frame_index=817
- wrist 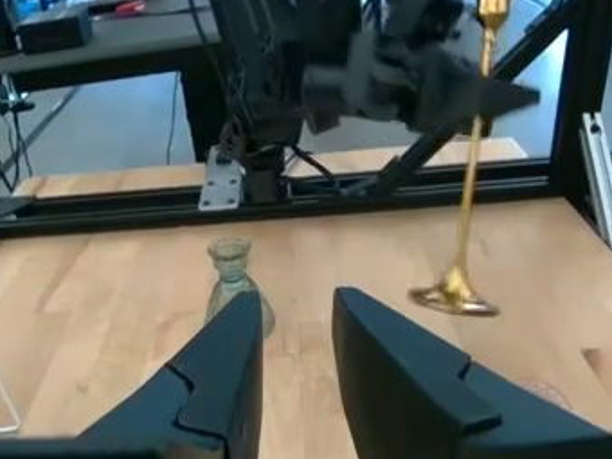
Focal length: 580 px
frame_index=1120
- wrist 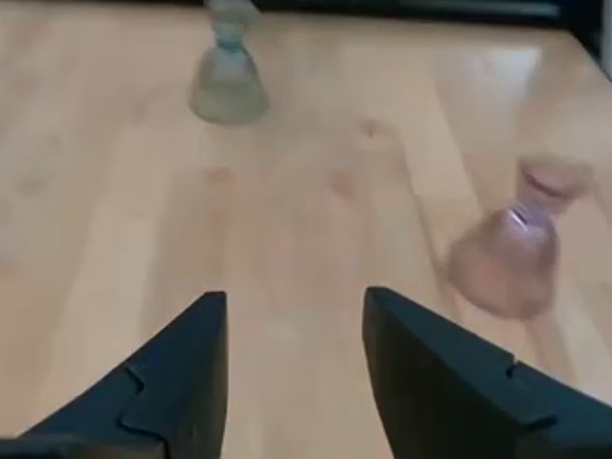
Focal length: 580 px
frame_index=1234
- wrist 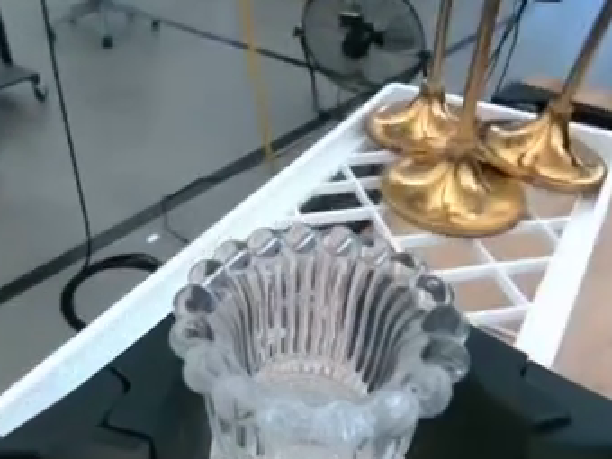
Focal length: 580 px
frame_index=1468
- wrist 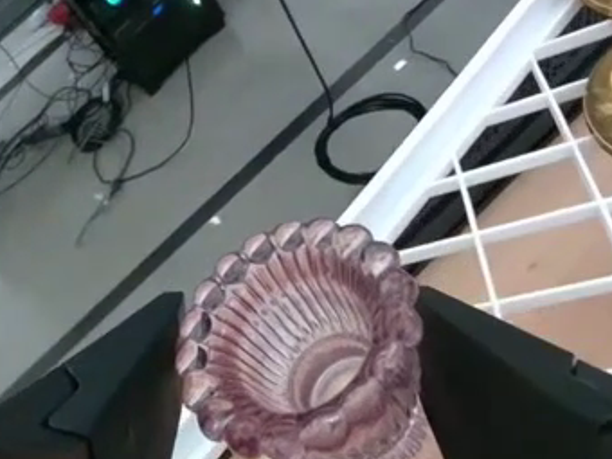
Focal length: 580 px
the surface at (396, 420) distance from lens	3.4 inches
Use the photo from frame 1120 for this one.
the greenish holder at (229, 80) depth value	19.2 inches
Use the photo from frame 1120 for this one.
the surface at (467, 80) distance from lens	23.4 inches
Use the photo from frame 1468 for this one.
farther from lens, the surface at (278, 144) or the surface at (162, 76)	the surface at (162, 76)
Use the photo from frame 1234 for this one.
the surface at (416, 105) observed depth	12.8 inches
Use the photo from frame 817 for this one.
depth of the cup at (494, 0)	17.7 inches
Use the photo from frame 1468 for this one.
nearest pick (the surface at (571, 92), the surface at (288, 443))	the surface at (288, 443)
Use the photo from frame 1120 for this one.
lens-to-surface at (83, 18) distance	23.7 inches
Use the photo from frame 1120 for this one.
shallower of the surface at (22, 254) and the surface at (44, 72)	the surface at (22, 254)
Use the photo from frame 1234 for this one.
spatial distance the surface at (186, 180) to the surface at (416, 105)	74.7 inches
